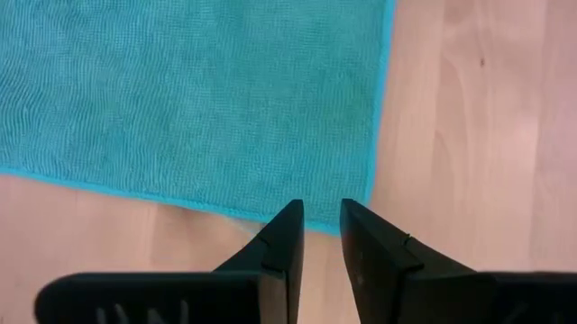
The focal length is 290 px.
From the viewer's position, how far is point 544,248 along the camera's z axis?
14.7cm

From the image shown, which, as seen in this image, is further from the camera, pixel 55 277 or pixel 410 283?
pixel 55 277

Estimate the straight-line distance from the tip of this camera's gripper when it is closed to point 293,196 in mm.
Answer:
48

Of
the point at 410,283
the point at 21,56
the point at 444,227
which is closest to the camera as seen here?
the point at 410,283

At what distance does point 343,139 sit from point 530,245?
109 millimetres

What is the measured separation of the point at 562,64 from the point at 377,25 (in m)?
0.097

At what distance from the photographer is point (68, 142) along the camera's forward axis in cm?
16.8

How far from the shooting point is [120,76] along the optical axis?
16.6cm

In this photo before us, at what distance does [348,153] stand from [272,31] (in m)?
0.080

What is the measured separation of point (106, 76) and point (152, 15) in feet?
0.144

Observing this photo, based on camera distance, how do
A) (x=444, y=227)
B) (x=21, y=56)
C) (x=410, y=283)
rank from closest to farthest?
(x=410, y=283)
(x=444, y=227)
(x=21, y=56)

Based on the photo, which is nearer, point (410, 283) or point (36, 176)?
point (410, 283)

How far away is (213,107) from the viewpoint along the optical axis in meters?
0.162

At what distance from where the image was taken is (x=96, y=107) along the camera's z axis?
16.7 centimetres

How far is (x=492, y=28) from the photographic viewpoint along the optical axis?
0.503ft

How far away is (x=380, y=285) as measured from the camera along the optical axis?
0.066 meters

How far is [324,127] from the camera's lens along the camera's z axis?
0.514 ft

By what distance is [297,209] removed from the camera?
0.314ft

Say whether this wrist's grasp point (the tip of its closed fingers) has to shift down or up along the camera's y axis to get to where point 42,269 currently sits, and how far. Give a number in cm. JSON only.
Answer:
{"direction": "down", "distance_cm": 4.1}

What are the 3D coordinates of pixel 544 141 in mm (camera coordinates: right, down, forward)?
(131, -12, 149)

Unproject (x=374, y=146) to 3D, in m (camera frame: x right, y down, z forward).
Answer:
(0.044, -0.010, 0.155)

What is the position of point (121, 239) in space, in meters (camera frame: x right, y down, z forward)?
(-0.096, 0.042, 0.163)

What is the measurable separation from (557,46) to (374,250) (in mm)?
166

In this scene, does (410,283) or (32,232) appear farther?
(32,232)

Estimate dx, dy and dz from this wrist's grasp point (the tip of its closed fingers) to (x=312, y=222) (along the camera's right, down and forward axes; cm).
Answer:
(0.1, 1.2, 4.6)

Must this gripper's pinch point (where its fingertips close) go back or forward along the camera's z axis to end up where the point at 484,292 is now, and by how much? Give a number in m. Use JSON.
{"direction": "back", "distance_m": 0.073}

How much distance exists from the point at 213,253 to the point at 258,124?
7.5 centimetres
